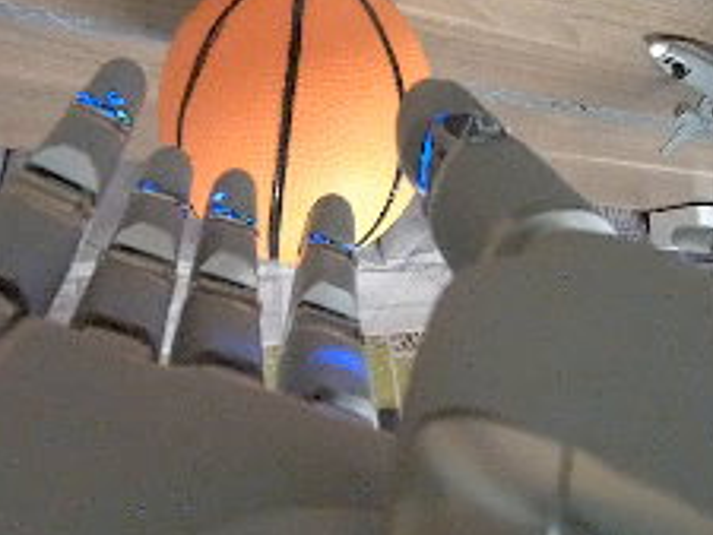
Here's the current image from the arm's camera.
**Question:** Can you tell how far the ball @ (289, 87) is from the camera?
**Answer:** About 246mm.

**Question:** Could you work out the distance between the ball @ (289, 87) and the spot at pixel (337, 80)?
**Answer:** About 17mm.

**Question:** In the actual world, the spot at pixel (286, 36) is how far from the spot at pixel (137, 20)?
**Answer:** About 123mm.

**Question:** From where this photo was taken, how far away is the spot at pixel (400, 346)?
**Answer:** About 718mm.

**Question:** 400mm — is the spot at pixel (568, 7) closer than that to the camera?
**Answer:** Yes.

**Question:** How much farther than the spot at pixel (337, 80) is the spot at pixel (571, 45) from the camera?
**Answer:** About 139mm.

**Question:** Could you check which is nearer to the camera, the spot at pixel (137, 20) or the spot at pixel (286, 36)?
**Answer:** The spot at pixel (286, 36).

